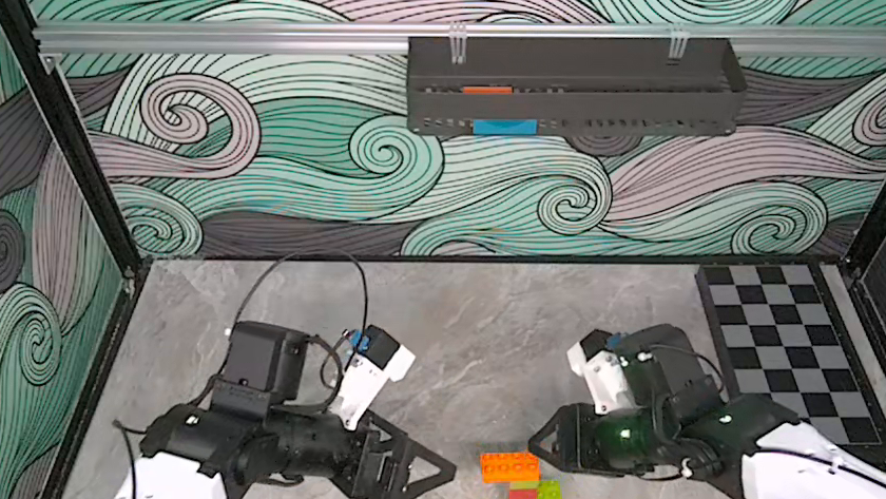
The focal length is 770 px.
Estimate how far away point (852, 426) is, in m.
0.989
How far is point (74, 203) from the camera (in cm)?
111.6
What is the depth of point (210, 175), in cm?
115.7
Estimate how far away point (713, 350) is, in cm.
111.9
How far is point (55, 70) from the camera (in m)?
1.007
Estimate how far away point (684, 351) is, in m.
0.664
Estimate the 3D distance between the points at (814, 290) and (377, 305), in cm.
65.5
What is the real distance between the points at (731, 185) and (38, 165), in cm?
99.2
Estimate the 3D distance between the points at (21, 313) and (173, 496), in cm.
60.2
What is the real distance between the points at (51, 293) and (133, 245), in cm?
20.7
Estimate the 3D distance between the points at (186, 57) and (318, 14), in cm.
19.4
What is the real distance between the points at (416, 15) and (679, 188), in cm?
48.4
